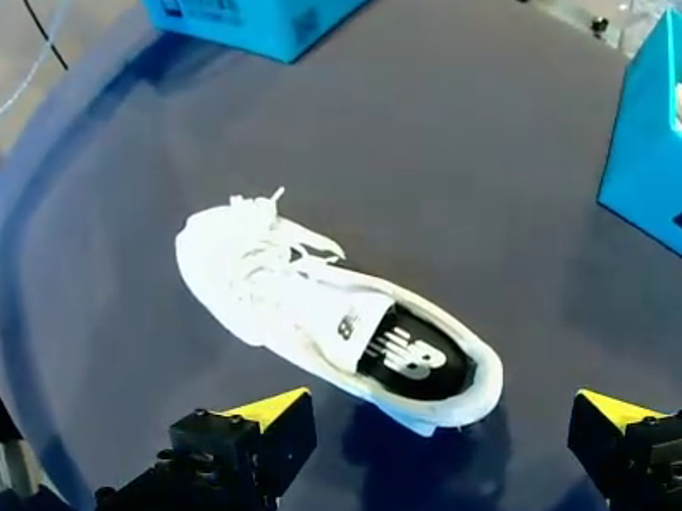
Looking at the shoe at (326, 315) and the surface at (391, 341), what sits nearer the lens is the shoe at (326, 315).
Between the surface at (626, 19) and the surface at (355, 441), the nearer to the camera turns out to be the surface at (355, 441).
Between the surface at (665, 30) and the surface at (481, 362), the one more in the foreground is the surface at (481, 362).
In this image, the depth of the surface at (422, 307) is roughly 9.1 inches.
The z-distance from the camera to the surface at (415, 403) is 8.0 inches.
